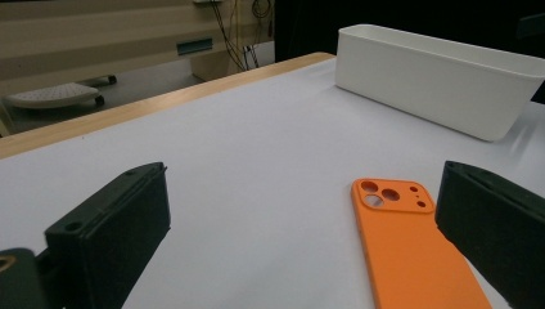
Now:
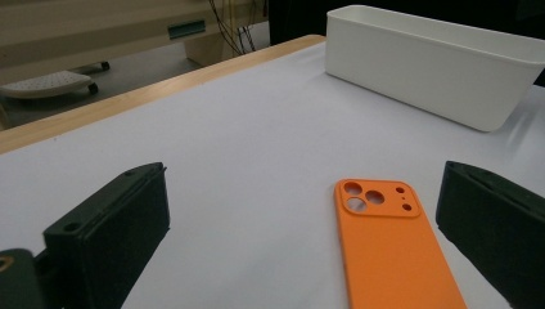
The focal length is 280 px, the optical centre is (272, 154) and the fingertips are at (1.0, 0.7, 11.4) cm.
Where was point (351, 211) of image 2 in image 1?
[370, 206]
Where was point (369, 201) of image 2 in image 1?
[386, 198]
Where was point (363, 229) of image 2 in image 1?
[382, 223]
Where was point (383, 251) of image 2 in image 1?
[402, 242]
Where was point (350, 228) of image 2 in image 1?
[369, 221]
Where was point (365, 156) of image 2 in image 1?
[378, 160]
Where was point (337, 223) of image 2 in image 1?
[355, 218]
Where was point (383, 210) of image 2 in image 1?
[400, 206]
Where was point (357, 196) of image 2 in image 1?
[374, 193]
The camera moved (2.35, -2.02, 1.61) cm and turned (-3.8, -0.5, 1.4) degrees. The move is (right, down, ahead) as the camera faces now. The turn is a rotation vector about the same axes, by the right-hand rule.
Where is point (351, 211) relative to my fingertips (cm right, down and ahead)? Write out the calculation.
Same point in image 1: (370, 206)
Lens distortion: small
With the camera's turn undone = (370, 206) rotated by (3.8, 0.5, -1.4) degrees = (373, 185)
Parallax in y = 185 - 211 = -26 px
Pixels from centre = 185 - 154 = 31 px
Depth = (focal length * move down - pixels from centre * move ahead) / parallax = (280 * (-2.02) - 31 * 1.61) / (-26) = (-565.6 - 49.91) / (-26) = -615.51 / (-26) = 23.7 cm
Right of the camera = (x - centre x) * depth / focal length = (351 - 272) * 23.7 / 280 = 6.7 cm
Down from the camera = (y - centre y) * depth / focal length = (211 - 154) * 23.7 / 280 = 4.8 cm
From the fingertips = (right, down, depth) - fingertips = (6.7, 4.8, 23.7) - (1.0, 0.7, 11.4) = (5.7, 4.1, 12.3) cm
Between the fingers? no
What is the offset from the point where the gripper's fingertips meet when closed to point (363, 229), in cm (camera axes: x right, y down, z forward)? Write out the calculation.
Same point in image 1: (382, 223)
Lens distortion: small
With the camera's turn undone = (382, 223) rotated by (3.8, 0.5, -1.4) degrees = (385, 201)
Parallax in y = 201 - 229 = -28 px
Pixels from centre = 201 - 154 = 47 px
Depth = (focal length * move down - pixels from centre * move ahead) / parallax = (280 * (-2.02) - 47 * 1.61) / (-28) = (-565.6 - 75.67) / (-28) = -641.27 / (-28) = 22.9 cm
Right of the camera = (x - centre x) * depth / focal length = (363 - 272) * 22.9 / 280 = 7.4 cm
Down from the camera = (y - centre y) * depth / focal length = (229 - 154) * 22.9 / 280 = 6.1 cm
From the fingertips = (right, down, depth) - fingertips = (7.4, 6.1, 22.9) - (1.0, 0.7, 11.4) = (6.4, 5.4, 11.5) cm
Between the fingers? no
